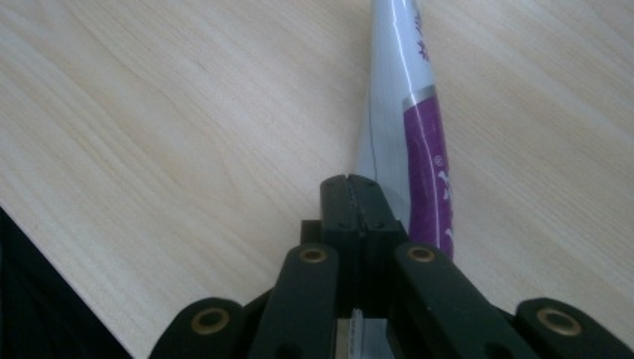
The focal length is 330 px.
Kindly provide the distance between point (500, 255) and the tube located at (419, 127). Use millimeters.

69 mm.

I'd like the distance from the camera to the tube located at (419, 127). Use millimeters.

93 mm.

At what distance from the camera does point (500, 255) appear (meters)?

0.126 m.

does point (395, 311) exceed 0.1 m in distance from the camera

No.

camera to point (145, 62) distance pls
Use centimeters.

14.8 cm.

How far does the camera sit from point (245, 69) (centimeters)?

14.7 cm.

